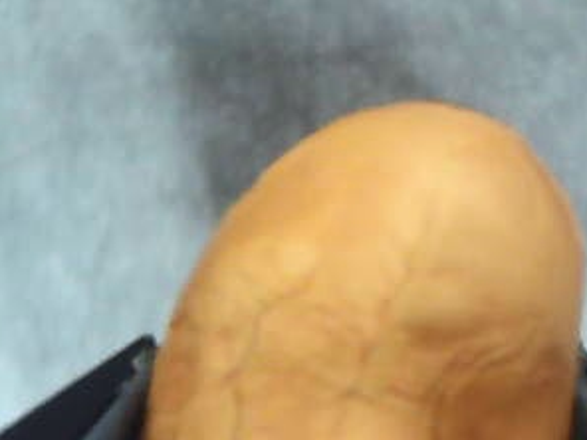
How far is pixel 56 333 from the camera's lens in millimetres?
167

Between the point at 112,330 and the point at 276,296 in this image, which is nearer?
the point at 276,296

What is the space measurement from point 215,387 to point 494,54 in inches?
2.99

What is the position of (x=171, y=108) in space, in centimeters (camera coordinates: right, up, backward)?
(-2.1, 1.9, -15.4)

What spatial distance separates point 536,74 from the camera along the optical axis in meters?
0.14

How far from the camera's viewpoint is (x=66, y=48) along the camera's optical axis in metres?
0.15

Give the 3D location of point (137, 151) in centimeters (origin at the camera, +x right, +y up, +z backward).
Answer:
(-2.7, 1.2, -15.7)

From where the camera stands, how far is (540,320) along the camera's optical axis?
0.323 feet

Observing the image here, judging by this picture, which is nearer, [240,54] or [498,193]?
[498,193]

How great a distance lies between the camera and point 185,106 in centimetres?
15.3

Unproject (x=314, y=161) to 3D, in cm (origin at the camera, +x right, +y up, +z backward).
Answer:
(0.2, 0.7, -10.6)

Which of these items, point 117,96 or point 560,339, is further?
point 117,96

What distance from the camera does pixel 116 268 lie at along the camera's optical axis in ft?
0.53

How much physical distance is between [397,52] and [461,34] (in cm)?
1.1

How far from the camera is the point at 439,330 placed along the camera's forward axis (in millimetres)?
93

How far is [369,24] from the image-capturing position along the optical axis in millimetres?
145

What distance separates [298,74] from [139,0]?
1.15 inches

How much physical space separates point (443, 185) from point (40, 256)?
9.0cm

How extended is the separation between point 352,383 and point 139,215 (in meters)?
0.08

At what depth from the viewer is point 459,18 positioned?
14.2 centimetres

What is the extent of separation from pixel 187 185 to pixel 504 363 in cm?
7.7
